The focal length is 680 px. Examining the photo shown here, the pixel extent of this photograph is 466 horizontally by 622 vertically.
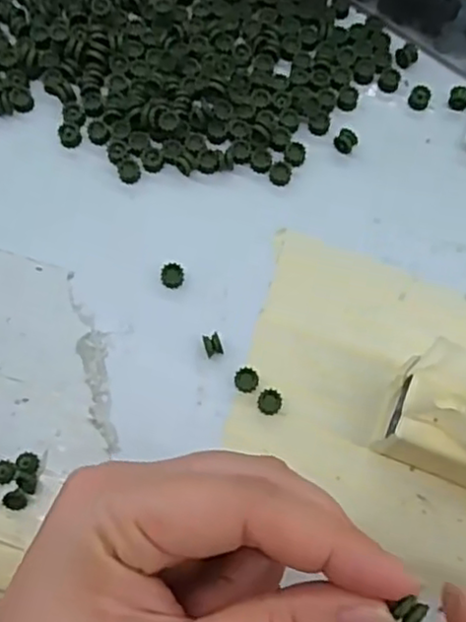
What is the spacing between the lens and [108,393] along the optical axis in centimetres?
25.0

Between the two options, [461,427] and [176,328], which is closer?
[461,427]

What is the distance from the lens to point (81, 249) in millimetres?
270

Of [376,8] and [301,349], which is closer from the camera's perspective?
[301,349]

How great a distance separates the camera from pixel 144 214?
275 millimetres

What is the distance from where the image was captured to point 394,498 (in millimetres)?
237

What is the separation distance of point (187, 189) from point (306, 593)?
171 mm

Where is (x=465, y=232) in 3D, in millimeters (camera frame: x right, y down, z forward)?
(93, -31, 274)

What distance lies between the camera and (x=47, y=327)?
0.258 m

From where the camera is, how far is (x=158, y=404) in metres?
0.248

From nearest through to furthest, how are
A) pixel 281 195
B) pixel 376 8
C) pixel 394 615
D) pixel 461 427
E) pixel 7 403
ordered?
pixel 394 615 → pixel 461 427 → pixel 7 403 → pixel 281 195 → pixel 376 8

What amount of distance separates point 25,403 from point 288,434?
0.318 ft

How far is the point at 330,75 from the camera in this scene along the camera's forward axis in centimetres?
29.1

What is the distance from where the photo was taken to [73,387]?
25.0cm

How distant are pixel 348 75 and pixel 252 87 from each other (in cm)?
4.1

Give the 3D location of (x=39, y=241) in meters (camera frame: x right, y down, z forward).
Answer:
(-0.075, -0.026, 0.269)

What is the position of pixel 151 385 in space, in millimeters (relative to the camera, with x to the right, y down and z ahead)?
(-30, 28, 250)

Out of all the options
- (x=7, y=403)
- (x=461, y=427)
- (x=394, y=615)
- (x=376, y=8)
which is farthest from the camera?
(x=376, y=8)

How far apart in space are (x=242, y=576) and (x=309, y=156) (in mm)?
172

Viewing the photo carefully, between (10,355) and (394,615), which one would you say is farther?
(10,355)

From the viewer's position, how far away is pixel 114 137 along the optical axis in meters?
0.281

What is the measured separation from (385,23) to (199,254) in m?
0.130

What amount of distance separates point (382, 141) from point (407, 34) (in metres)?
0.051
